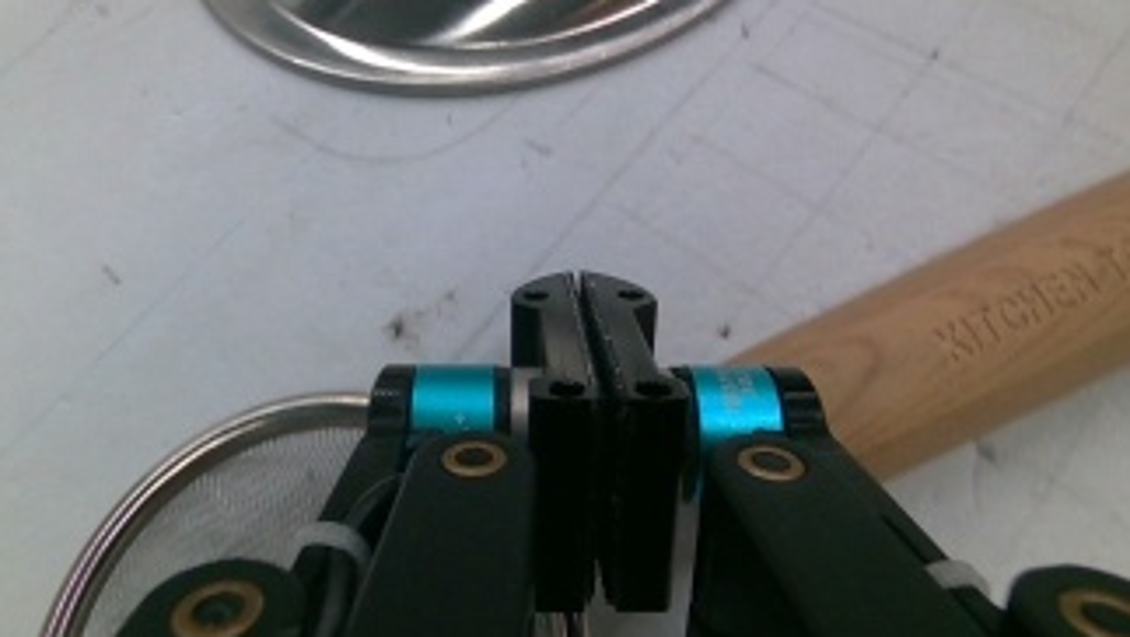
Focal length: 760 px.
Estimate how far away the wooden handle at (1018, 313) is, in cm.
10.4
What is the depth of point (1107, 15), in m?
0.14
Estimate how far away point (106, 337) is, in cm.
13.3
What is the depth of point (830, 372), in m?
0.10
